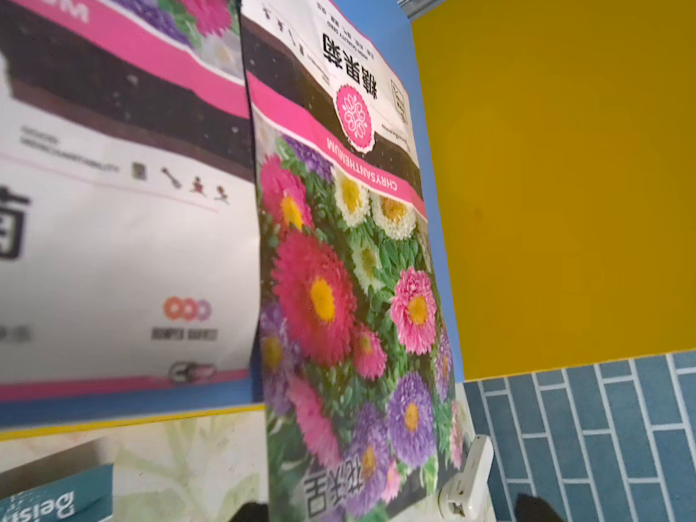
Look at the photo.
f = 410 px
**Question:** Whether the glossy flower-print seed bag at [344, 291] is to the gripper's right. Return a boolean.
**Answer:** False

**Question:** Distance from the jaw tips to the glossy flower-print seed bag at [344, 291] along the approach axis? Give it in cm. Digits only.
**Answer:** 4.8

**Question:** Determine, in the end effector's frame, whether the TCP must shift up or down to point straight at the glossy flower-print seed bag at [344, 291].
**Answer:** up

